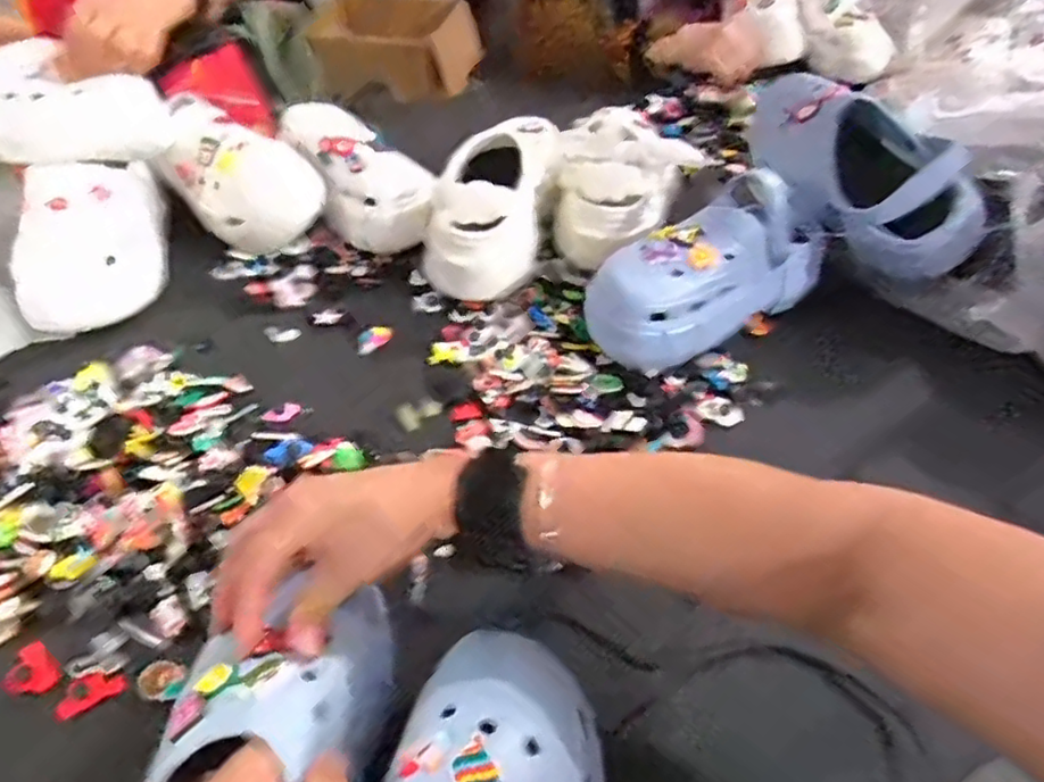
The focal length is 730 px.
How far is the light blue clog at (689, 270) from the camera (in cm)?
66.9
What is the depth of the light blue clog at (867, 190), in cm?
71.4
